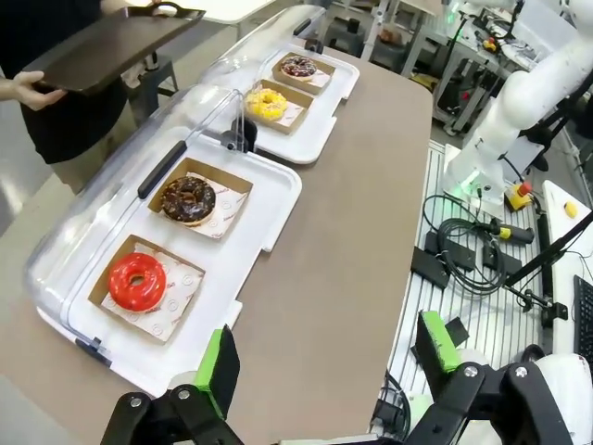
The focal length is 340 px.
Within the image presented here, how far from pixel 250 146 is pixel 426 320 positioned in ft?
1.89

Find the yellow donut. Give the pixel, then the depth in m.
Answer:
(266,104), 0.712 m

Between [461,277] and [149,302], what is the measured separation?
68.5cm

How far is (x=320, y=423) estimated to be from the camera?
0.43 m

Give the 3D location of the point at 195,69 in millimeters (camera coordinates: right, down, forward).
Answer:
(-710, -1117, 2143)

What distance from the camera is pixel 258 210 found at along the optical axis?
1.946ft

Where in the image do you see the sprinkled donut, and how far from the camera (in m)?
(298,65), 0.819 m

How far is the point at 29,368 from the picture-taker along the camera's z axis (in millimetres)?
368

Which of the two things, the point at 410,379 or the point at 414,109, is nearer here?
the point at 410,379

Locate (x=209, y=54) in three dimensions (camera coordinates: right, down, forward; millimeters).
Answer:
(-657, -1321, 2282)

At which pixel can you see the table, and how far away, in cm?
(352, 233), 61.4 cm

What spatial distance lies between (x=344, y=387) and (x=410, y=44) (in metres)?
2.16

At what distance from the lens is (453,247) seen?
80.7cm

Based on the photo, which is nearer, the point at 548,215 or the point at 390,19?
the point at 548,215

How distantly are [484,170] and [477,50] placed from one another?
1306 millimetres

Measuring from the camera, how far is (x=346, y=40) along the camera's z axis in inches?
81.74

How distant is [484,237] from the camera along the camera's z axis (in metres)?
0.85

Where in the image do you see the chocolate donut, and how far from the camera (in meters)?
(190, 200), 0.547 meters

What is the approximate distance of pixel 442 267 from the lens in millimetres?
769

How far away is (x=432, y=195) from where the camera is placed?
91.5 cm

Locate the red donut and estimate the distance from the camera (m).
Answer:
(137, 281), 0.461 m

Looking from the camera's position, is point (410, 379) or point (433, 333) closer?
point (433, 333)
